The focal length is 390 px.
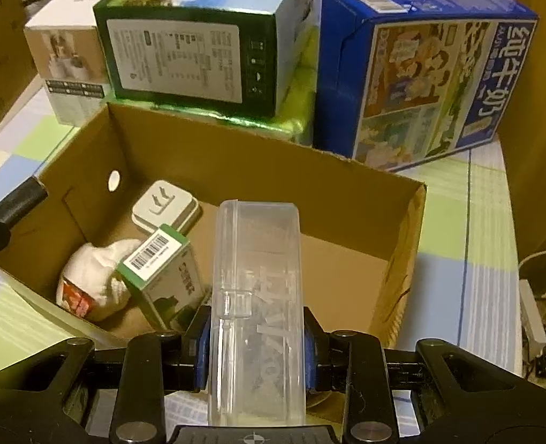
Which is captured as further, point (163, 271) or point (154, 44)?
point (154, 44)

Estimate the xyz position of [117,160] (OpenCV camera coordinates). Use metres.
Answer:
(-0.184, -0.073, 0.448)

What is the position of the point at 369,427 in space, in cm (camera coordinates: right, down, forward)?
(1.7, 3.4, 6.0)

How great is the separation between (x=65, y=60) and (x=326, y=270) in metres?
0.431

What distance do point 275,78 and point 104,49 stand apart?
0.201m

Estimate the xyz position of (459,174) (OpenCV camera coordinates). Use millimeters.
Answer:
(262, -65, 520)

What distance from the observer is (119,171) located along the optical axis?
46.1 centimetres

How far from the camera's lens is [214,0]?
0.341 m

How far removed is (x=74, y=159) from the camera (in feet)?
1.221

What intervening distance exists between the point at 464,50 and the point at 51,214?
1.573 feet

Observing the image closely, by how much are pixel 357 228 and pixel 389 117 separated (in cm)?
13.4

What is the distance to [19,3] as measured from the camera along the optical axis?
1.045 m

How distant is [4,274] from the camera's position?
0.274 m

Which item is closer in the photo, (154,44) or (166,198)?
(154,44)

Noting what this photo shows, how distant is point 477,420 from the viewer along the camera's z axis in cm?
5.7

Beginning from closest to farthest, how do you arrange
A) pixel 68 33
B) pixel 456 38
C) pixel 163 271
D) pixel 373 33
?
pixel 163 271 < pixel 373 33 < pixel 456 38 < pixel 68 33

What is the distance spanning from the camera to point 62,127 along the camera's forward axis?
56.6cm

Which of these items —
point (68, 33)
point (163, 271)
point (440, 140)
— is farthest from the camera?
point (440, 140)

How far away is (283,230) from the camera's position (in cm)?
12.7

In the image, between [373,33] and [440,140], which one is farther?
[440,140]

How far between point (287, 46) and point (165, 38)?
12.7 cm

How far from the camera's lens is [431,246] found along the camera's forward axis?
451 mm
